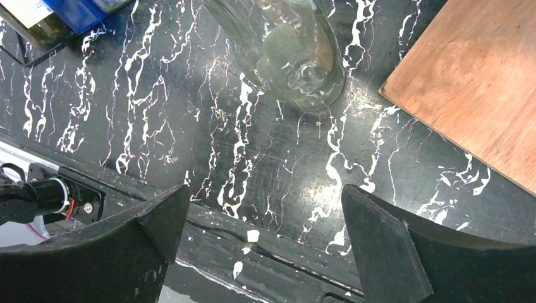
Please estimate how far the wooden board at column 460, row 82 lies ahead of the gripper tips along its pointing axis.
16.4 cm
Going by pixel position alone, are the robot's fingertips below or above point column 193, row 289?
Above
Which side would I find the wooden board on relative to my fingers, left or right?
Right
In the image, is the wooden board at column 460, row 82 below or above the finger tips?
Above
